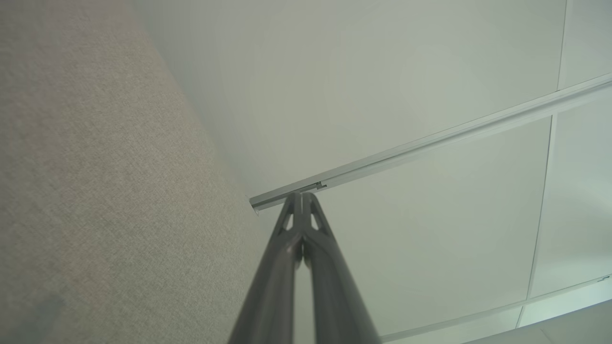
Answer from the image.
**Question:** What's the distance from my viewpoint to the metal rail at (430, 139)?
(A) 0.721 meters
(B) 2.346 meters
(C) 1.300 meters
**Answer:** A

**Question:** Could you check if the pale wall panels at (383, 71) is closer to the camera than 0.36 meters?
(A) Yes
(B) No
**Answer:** B

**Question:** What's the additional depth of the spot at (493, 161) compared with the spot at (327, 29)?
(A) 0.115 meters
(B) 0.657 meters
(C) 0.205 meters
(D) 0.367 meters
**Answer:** C

